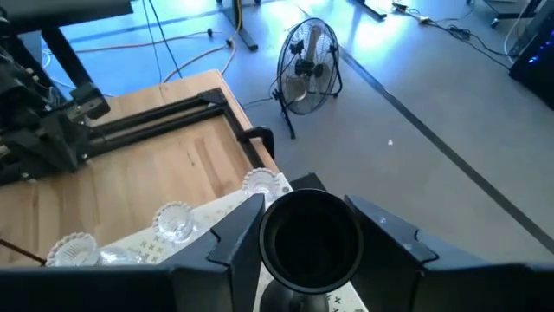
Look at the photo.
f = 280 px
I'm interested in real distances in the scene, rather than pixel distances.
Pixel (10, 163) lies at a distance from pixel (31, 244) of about 0.7 feet.
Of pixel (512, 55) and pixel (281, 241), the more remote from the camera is pixel (512, 55).
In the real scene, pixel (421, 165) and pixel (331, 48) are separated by 3.0 feet, point to point.
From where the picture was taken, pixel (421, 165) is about 5.5 feet away.
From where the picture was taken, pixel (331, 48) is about 5.9 feet away.
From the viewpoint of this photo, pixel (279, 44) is 8.2 feet away.
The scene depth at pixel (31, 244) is 1.6 feet.
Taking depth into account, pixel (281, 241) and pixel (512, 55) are 10.6 feet apart.
